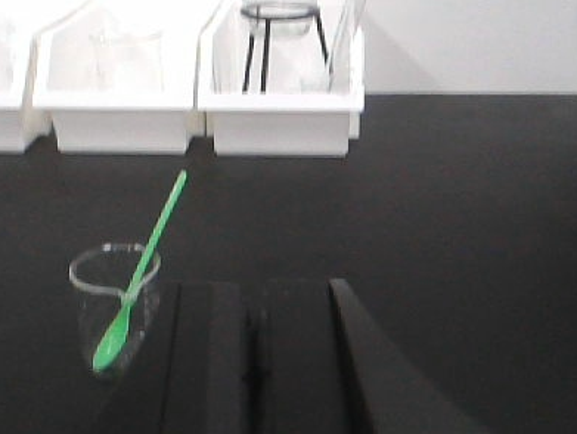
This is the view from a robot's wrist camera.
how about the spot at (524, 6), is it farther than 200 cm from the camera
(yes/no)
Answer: no
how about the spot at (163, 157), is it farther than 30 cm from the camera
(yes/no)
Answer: yes
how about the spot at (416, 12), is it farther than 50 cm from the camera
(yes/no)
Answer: yes
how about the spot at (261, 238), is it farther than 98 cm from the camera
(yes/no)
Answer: no
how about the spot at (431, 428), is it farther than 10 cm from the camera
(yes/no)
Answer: no
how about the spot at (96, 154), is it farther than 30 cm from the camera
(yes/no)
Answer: yes
